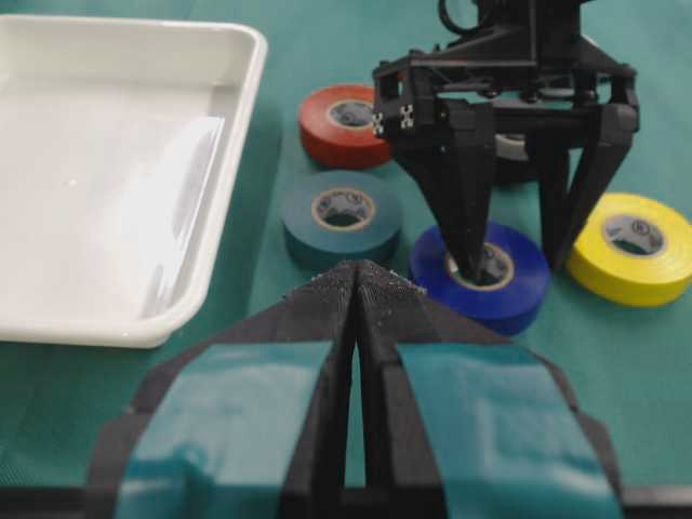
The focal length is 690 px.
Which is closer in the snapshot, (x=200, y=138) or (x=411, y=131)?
(x=411, y=131)

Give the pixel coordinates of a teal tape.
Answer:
(343,216)

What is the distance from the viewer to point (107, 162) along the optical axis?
406 mm

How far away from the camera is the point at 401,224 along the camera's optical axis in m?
0.351

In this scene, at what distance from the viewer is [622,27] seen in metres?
0.550

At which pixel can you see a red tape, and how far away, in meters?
(344,123), 0.424 meters

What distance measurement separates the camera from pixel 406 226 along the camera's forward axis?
376 mm

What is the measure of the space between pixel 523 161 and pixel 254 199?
0.513 ft

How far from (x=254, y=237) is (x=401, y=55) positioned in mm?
219

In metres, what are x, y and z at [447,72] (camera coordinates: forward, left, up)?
(0.288, -0.047, 0.076)

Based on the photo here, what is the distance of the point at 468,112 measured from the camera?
275mm

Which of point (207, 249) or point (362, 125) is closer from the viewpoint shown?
point (207, 249)

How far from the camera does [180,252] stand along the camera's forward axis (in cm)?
35.5

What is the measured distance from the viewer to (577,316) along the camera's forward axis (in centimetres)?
33.3

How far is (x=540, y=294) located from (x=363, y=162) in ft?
0.470

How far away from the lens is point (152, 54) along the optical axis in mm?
460

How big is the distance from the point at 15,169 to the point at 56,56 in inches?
4.26

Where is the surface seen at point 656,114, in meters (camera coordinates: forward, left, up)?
(0.462, -0.218, 0.095)
